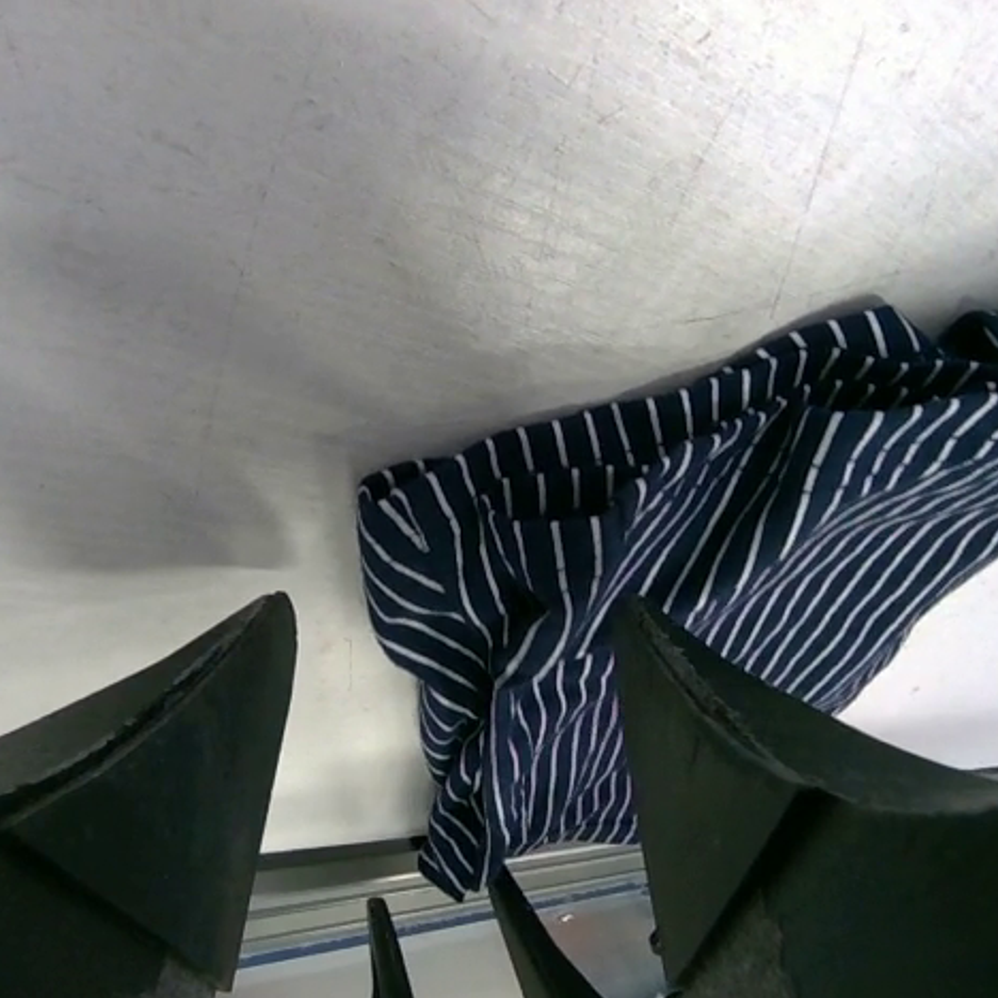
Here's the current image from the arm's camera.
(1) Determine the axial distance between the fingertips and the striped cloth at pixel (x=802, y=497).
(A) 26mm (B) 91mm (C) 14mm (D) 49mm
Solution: A
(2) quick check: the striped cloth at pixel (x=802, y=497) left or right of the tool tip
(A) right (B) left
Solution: A
